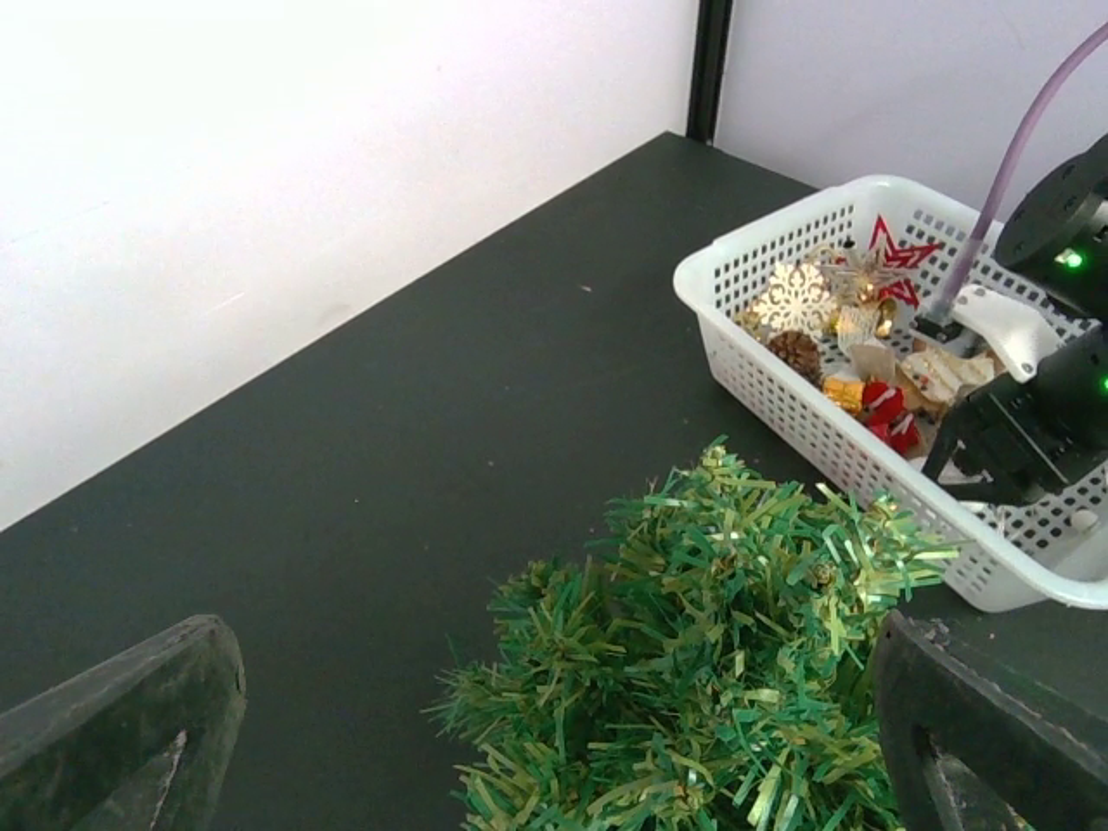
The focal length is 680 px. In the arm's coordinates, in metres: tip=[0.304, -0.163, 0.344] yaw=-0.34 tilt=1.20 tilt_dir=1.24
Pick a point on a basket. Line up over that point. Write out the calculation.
Basket: pixel (1022, 558)
Going straight down, the gripper lands at: (577, 822)
Gap right in the picture ≈ 0.231 m
Gap up in the picture ≈ 0.148 m
Picture right, in the arm's axes = (cos(yaw), sin(yaw)) = (cos(-0.34), sin(-0.34)) = (0.943, -0.333)
Picture up, in the arm's axes = (-sin(yaw), cos(yaw)) = (0.333, 0.943)
Move = gap right * picture right + gap up * picture up = 0.231 * (0.943, -0.333) + 0.148 * (0.333, 0.943) = (0.267, 0.063) m
New position = tip + move = (0.304, -0.163) + (0.267, 0.063) = (0.571, -0.100) m
Distance to move = sqrt(0.267^2 + 0.063^2) = 0.274 m
Lined up to begin with (within 0.02 m)? 0.274 >= 0.02, so no
